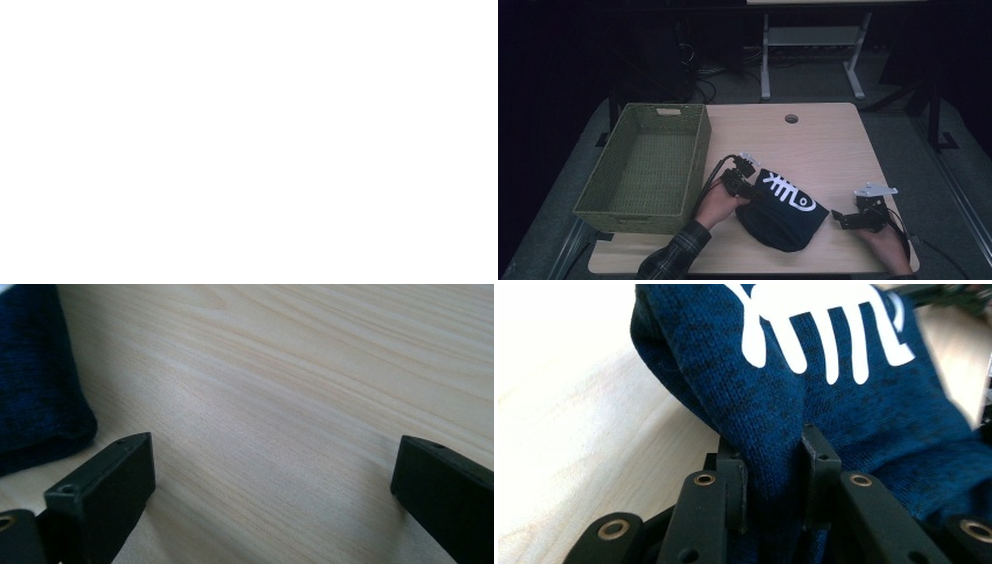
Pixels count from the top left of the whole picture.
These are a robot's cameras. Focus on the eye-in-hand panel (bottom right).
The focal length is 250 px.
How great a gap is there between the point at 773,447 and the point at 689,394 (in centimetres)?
3.8

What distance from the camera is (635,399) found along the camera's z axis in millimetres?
147

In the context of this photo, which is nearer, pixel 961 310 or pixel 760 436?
pixel 760 436

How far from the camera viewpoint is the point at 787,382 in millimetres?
91

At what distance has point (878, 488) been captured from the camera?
0.07 meters

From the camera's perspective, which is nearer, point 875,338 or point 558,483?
point 558,483

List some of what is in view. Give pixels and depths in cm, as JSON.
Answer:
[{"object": "blue knit", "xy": [778, 429], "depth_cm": 8.4}]

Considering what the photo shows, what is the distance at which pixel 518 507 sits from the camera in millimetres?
119

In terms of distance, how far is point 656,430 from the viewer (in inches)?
5.77

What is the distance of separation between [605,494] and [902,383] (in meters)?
0.19

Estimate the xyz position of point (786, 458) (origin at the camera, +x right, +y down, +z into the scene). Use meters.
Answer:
(0.014, 0.011, 0.084)

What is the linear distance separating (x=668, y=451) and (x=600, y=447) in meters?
0.04

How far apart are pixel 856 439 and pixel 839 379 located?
0.04 meters

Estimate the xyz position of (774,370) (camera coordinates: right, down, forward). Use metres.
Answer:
(0.010, -0.019, 0.088)

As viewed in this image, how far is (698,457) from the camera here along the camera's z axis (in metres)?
0.15

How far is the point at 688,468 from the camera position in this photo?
14.8cm

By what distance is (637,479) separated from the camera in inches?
5.41

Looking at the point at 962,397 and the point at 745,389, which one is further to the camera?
the point at 962,397
